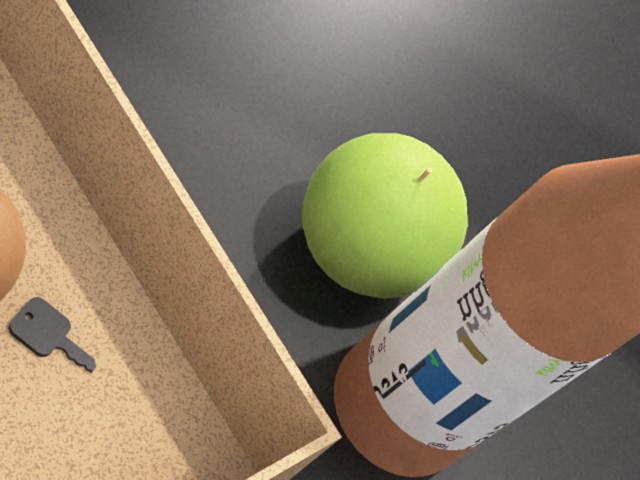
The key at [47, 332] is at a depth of 752 millimeters.
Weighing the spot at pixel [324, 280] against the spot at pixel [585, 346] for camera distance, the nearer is the spot at pixel [585, 346].
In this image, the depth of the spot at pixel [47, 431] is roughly 734 millimeters.
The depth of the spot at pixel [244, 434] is 765 millimeters.
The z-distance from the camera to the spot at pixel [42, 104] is 797 millimeters.
